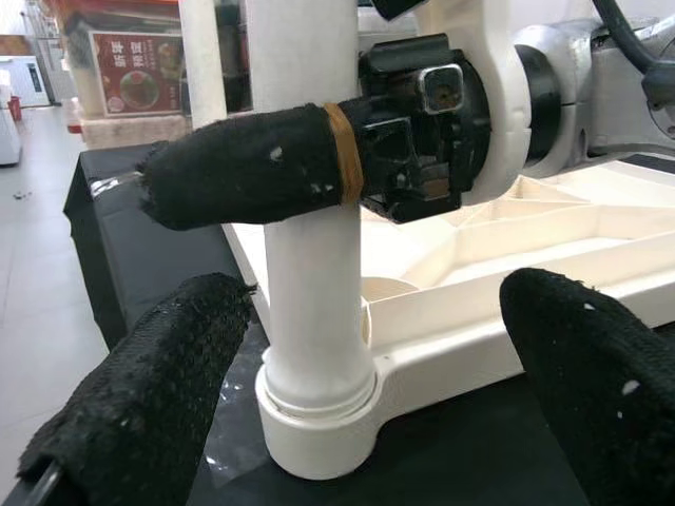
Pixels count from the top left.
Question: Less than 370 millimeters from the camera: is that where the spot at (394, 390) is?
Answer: yes

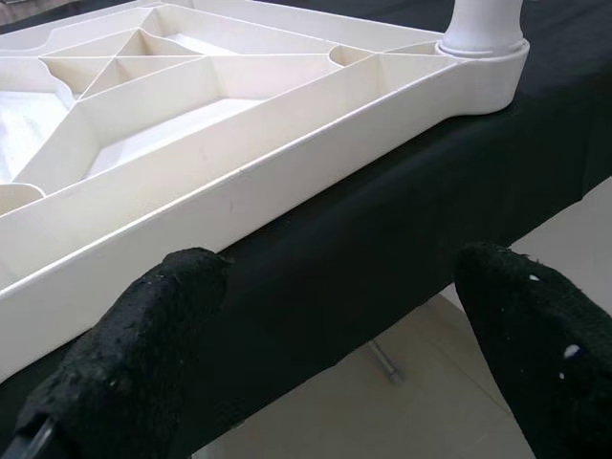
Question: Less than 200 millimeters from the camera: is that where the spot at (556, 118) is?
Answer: no

